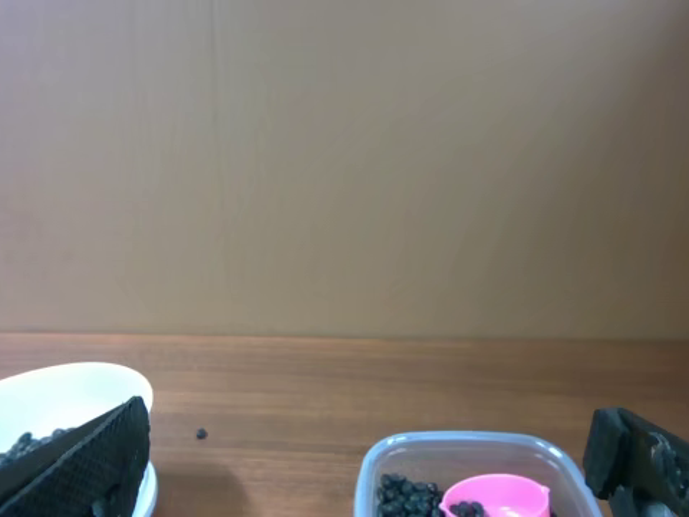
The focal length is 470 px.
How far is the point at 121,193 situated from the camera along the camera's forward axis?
2.123 feet

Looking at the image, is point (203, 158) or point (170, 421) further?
point (203, 158)

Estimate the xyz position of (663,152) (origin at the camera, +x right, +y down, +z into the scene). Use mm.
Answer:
(404, -133, 558)

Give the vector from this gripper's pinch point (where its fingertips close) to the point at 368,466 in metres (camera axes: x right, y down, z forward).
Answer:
(0.012, 0.118, 0.246)

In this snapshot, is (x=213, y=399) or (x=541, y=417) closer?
(x=541, y=417)

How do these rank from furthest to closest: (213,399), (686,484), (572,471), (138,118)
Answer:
(138,118), (213,399), (572,471), (686,484)

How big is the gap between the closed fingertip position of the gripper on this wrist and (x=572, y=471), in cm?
30.3

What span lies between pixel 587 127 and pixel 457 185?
175 millimetres

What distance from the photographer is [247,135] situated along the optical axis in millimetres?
604

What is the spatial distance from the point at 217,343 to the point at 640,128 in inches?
24.77

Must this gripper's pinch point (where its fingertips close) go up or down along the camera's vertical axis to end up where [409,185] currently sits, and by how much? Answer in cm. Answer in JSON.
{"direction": "up", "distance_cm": 12.9}

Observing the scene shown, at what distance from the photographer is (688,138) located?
54.9 centimetres

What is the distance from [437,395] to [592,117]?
39.0cm

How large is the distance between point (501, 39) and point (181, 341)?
58.2cm

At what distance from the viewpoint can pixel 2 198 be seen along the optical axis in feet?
2.187

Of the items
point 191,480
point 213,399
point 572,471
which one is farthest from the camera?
point 213,399

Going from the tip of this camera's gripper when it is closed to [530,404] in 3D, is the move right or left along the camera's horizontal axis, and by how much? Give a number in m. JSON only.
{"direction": "right", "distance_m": 0.206}

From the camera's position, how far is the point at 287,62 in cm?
56.9

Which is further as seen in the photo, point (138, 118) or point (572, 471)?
point (138, 118)

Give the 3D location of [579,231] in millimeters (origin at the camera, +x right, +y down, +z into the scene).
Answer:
(314, -35, 601)

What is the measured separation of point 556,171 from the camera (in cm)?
57.9

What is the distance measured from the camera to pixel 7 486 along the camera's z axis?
0.212ft

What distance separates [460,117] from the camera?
0.569 meters

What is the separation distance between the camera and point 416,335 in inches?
26.52

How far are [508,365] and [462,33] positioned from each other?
416mm

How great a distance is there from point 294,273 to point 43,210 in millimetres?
356

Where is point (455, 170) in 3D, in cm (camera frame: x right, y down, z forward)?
(14.4, -11.4, 59.1)
